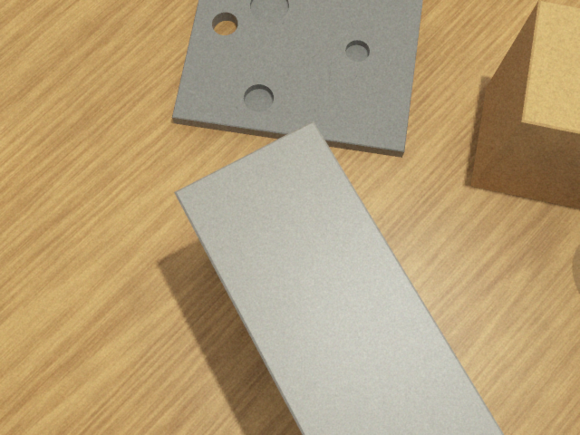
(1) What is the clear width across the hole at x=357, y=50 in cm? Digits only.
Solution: 1.3
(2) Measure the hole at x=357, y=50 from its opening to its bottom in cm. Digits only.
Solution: 0.5
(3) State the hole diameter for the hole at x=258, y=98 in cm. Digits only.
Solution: 1.6
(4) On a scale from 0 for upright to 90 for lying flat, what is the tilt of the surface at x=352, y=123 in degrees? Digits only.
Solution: 90
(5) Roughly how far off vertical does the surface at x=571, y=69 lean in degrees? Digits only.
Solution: 90
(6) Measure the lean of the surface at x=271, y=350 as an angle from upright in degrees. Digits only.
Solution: 90
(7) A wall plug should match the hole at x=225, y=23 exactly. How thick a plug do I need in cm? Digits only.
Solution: 1.4
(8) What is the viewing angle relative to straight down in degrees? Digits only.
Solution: 16
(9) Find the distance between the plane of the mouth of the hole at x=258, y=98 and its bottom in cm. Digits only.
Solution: 0.5
